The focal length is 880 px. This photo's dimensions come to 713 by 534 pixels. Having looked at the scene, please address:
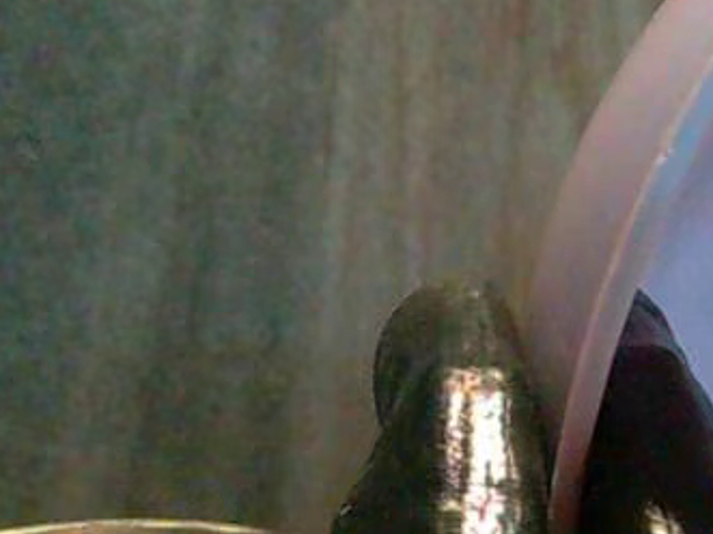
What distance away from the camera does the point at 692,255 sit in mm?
118

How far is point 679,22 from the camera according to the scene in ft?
0.239

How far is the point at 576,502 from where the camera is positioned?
68 mm

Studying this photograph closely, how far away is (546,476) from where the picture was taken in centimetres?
6.6

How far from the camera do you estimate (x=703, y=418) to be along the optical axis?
64 millimetres

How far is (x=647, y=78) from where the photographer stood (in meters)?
0.073

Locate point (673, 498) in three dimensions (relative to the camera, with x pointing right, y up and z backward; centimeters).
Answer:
(2.2, -1.6, -6.0)

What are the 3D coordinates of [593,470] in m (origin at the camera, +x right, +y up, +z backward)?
(0.018, -0.016, -0.065)

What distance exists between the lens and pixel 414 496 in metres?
0.062

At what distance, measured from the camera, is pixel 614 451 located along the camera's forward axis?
0.064 m

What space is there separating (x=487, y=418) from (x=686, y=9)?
4.0 centimetres

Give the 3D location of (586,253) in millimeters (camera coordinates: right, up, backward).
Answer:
(19, 1, -70)

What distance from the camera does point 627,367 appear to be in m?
0.068
